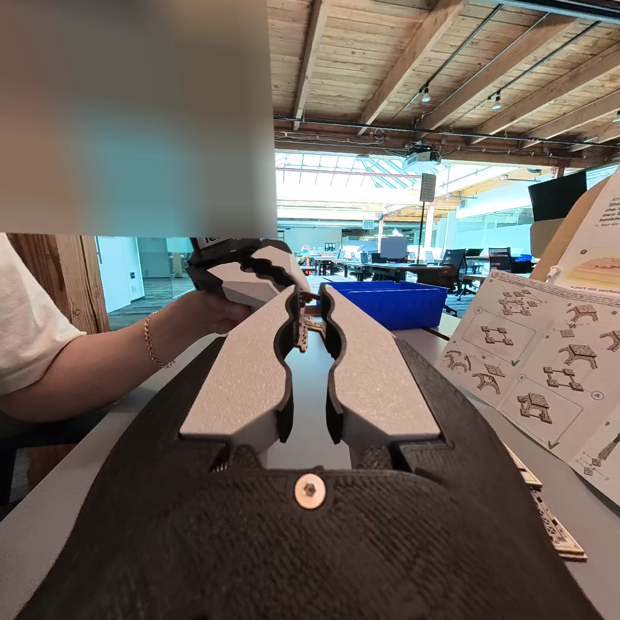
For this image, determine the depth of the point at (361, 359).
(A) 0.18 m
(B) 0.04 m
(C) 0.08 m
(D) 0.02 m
(C)
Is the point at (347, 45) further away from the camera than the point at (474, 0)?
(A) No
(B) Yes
(B)
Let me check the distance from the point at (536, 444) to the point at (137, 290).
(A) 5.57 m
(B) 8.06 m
(A)
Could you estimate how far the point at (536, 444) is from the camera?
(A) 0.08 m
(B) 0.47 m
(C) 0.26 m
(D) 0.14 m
(C)
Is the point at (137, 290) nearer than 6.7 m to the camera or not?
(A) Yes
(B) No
(A)
